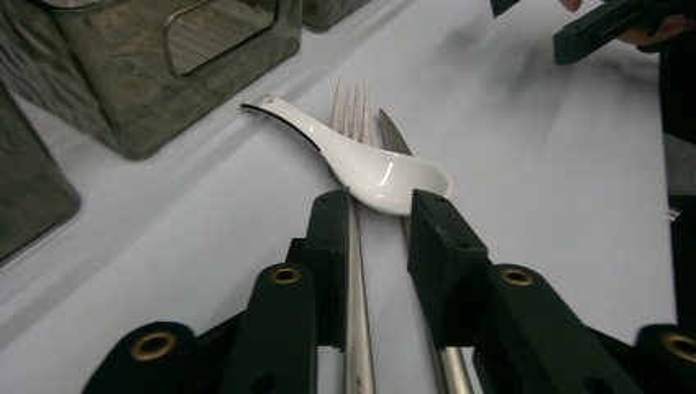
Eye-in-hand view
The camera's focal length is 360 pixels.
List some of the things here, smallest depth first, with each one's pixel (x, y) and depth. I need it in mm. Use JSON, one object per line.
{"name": "silver metal knife", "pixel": [450, 366], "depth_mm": 136}
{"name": "clear gray plastic bin", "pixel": [35, 196], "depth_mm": 140}
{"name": "clear gray plastic bin", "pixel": [132, 76], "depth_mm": 154}
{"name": "white ceramic spoon", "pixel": [384, 181], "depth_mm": 184}
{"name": "silver metal fork", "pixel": [350, 114], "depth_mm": 229}

